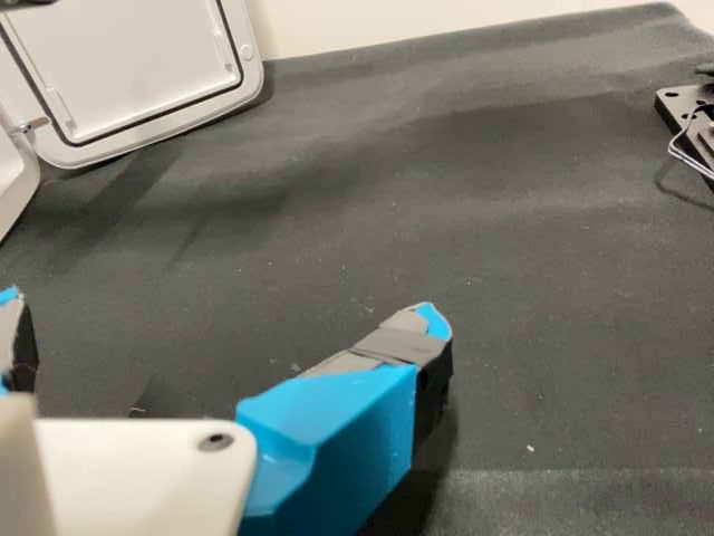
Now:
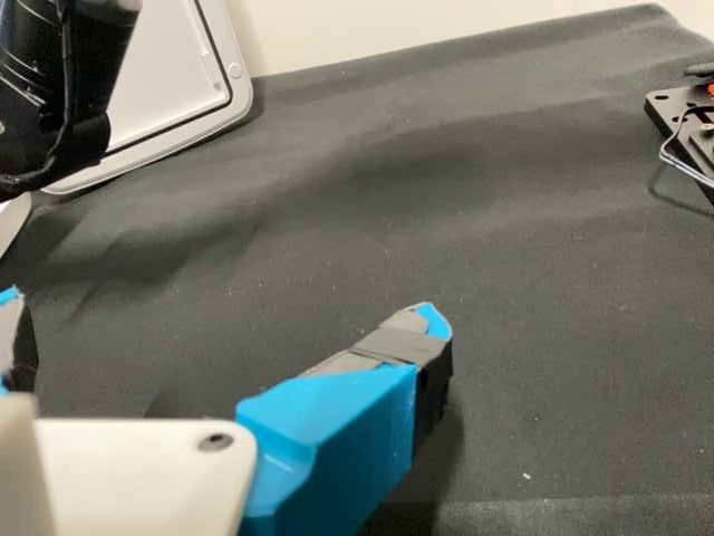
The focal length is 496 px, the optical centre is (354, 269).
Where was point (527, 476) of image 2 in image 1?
[530, 448]
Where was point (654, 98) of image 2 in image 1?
[664, 95]
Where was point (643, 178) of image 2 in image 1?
[650, 171]
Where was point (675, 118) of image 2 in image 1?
[685, 115]
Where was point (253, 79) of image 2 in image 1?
[264, 62]
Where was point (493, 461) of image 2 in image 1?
[497, 435]
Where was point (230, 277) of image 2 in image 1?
[240, 255]
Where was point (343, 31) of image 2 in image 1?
[355, 18]
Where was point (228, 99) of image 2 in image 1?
[238, 81]
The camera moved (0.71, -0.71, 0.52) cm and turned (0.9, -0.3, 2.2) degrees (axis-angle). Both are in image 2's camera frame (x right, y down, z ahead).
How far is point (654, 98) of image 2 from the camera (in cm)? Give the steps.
In image 1: (664, 95)
Lens distortion: small
Without the rotation = (664, 95) rotated by (-0.9, 0.3, -2.2) degrees = (659, 91)
Shift in y = 91 − 98 = -7 px, too small to triangulate
Depth by eye ≈ 39.1 cm
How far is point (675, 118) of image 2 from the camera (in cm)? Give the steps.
In image 1: (685, 115)
Lens distortion: small
Without the rotation = (685, 115) rotated by (-0.9, 0.3, -2.2) degrees = (681, 110)
Shift in y = 110 − 118 = -8 px, too small to triangulate
Depth by eye ≈ 35.8 cm
